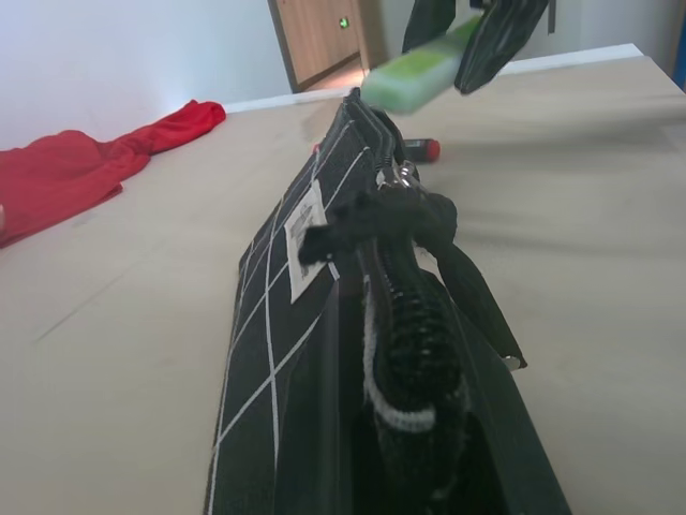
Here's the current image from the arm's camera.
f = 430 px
Q1. how far away is the surface at (x=358, y=237) from the camera in this shot
A) 16.5 cm
B) 32.5 cm
C) 8.4 cm
D) 4.3 cm
A1. C) 8.4 cm

Q2. The surface at (x=607, y=469) closer than 30 cm to the lens?
A) Yes
B) No
A2. A) Yes

Q3. Which has more distance from the camera: the red marker seen at (x=422, y=147) or the surface at (x=507, y=52)?
A) the red marker seen at (x=422, y=147)
B) the surface at (x=507, y=52)
A3. A) the red marker seen at (x=422, y=147)

Q4. Is the surface at (x=104, y=289) farther from the camera than the surface at (x=517, y=20)?
A) Yes
B) No
A4. A) Yes

